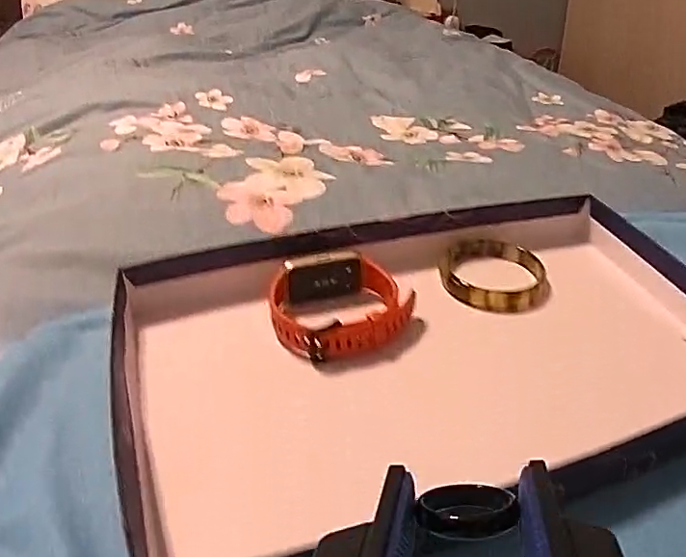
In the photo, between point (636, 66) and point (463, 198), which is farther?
point (636, 66)

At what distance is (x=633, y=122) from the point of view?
941mm

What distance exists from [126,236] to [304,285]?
0.838 feet

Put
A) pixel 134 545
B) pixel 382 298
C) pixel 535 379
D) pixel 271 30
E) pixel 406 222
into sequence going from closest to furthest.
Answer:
pixel 134 545
pixel 535 379
pixel 382 298
pixel 406 222
pixel 271 30

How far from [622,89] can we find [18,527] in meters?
2.514

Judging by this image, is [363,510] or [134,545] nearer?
[134,545]

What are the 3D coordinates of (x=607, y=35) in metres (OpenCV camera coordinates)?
(1.072, -1.070, 2.204)

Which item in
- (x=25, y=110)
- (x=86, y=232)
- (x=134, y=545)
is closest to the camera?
(x=134, y=545)

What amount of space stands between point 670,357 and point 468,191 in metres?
0.369

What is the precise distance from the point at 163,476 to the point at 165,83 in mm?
851

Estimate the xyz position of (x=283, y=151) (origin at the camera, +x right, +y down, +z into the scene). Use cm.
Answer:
(-7.2, -14.8, 68.6)

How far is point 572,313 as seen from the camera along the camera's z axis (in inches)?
12.17

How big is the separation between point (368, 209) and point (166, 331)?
0.297 metres

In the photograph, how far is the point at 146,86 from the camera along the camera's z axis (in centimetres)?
90.6

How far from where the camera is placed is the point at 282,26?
1.577m

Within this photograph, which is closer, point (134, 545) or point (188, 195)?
point (134, 545)

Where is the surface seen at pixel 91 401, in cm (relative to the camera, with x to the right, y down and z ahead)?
(-12.2, 5.5, 26.2)

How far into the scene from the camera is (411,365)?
27.8 centimetres

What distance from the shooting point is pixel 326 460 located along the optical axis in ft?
0.759

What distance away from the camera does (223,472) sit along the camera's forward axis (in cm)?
22.7

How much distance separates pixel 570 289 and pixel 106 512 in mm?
272

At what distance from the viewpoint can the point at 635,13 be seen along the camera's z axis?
2.002 meters

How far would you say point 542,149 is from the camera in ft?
2.583
